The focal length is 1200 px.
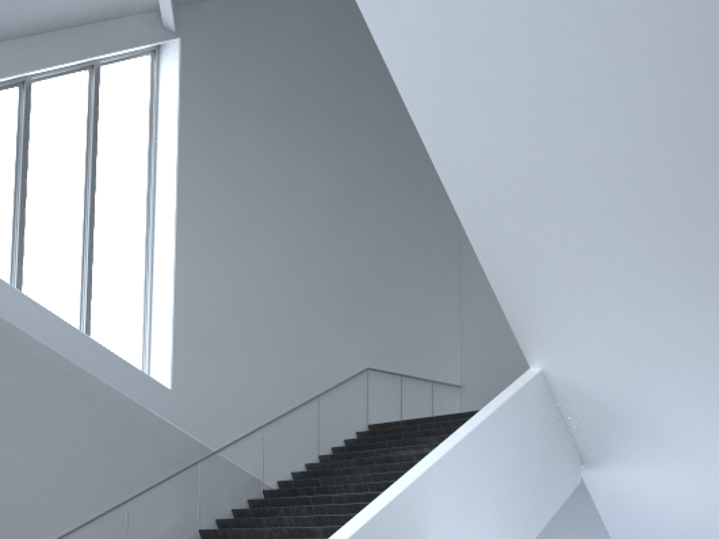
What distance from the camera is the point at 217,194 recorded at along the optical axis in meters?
20.5

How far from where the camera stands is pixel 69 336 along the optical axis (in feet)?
57.7

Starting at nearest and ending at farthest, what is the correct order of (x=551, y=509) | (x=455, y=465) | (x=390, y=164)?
(x=455, y=465), (x=551, y=509), (x=390, y=164)

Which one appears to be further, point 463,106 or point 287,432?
point 287,432

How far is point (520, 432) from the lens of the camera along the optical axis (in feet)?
51.7

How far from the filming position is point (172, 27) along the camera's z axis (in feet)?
65.7

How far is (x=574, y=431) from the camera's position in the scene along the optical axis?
57.2ft

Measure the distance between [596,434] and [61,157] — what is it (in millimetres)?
9081

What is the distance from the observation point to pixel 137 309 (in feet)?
64.1

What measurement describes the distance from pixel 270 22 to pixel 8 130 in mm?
6055

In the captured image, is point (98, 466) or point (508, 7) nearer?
point (508, 7)

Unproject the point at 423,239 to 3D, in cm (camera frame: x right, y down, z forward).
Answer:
(135, -63, 2543)

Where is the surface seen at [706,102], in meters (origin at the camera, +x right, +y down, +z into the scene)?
(3.11, -1.50, 10.80)

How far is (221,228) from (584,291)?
7.91m

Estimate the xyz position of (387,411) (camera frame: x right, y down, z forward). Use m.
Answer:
(0.56, 2.80, 23.59)

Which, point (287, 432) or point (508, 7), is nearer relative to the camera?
point (508, 7)

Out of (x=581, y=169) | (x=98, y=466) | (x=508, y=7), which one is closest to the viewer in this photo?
(x=508, y=7)

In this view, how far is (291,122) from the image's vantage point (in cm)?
2240

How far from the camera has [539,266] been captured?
48.4 ft

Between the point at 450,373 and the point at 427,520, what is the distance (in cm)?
1263

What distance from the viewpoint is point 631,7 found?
10594mm

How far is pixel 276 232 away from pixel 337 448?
4.09 meters

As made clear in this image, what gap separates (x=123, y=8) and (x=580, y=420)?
30.9 ft
